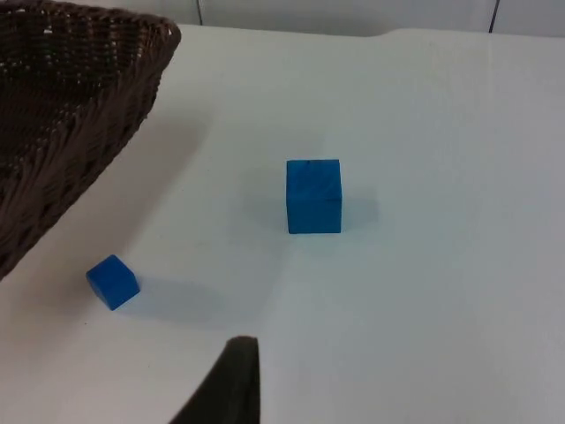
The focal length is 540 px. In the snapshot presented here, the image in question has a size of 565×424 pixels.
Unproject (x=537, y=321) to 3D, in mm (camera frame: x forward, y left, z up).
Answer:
(434, -204, -76)

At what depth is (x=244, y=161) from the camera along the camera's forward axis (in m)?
0.58

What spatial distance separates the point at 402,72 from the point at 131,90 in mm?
373

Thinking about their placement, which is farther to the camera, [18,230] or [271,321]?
[271,321]

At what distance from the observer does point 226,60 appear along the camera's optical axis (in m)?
0.70

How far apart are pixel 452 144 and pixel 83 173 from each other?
0.38 metres

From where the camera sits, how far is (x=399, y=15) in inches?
28.29

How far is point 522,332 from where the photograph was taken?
42.8 cm

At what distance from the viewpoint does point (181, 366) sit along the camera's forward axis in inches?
16.74

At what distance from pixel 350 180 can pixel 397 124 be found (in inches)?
4.14

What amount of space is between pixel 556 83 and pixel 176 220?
46.6 cm

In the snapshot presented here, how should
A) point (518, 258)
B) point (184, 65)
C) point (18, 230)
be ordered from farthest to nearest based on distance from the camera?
point (184, 65) → point (518, 258) → point (18, 230)

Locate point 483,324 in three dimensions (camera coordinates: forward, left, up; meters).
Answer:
(0.435, -0.162, -0.078)

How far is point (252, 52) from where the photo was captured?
710 millimetres

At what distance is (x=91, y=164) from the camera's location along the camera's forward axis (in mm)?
394

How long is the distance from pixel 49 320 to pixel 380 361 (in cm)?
27.7

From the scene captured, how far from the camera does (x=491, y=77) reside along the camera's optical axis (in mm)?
647

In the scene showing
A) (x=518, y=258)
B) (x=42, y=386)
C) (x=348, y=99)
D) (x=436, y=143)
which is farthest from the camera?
(x=348, y=99)

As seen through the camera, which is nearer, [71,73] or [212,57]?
[71,73]

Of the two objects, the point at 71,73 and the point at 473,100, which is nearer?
the point at 71,73

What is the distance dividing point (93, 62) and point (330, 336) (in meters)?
0.32

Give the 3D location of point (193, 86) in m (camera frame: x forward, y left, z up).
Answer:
(0.667, 0.108, 0.175)

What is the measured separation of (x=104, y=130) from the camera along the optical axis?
1.298 ft
